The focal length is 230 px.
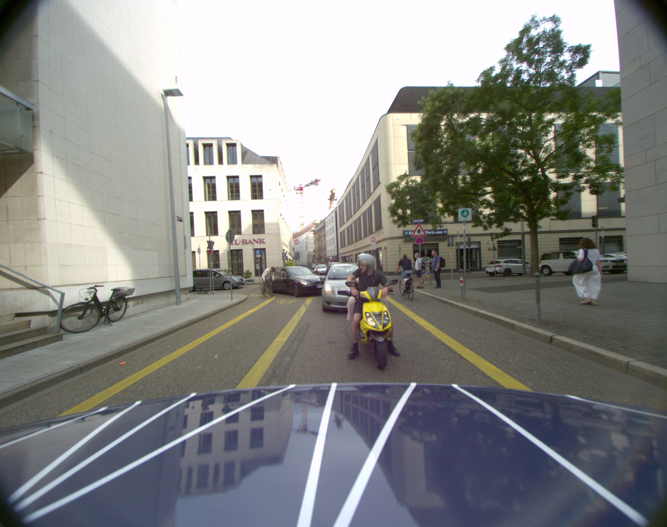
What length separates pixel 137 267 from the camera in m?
7.76

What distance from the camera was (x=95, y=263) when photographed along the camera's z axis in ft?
20.7

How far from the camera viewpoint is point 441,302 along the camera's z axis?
861cm

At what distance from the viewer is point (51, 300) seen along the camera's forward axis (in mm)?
5202

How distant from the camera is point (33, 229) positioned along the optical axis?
199 inches

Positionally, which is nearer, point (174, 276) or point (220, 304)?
point (174, 276)

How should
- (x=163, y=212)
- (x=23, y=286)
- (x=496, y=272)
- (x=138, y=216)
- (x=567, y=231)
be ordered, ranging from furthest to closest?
(x=567, y=231)
(x=496, y=272)
(x=163, y=212)
(x=138, y=216)
(x=23, y=286)

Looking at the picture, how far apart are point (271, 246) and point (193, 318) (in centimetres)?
1756

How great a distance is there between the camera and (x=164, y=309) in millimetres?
9159

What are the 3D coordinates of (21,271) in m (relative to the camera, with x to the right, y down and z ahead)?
(-6.79, 0.11, 5.07)

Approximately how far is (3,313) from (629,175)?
62.0 ft

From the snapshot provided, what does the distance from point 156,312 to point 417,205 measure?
49.7ft

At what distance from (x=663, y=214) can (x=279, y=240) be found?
2394 cm

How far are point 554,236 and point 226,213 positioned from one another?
36946 millimetres

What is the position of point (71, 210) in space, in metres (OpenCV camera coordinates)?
(-6.47, -1.37, 5.77)

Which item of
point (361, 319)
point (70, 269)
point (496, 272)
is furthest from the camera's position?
point (496, 272)

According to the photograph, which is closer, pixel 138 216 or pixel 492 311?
pixel 492 311

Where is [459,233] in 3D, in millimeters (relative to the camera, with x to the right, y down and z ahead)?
(13968, -3626, 26236)

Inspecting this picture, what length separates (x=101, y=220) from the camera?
6.54 meters

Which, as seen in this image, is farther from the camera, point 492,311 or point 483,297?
point 483,297

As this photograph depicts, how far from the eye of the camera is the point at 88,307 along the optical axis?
5860 mm

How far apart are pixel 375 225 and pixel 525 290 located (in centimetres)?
2358

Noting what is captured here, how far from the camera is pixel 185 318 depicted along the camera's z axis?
774 centimetres
